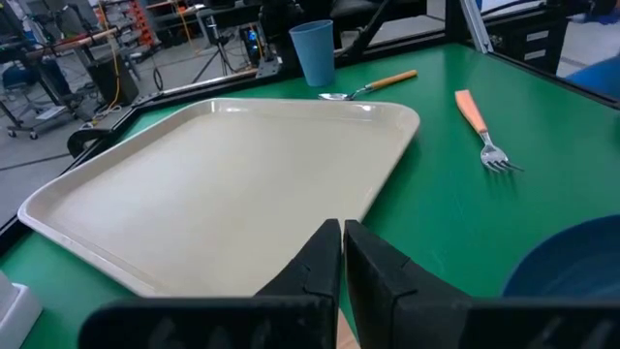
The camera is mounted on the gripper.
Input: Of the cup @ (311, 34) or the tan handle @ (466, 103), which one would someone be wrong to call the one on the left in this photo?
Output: The tan handle.
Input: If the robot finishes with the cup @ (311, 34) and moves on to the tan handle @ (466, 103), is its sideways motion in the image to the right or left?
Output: Right.
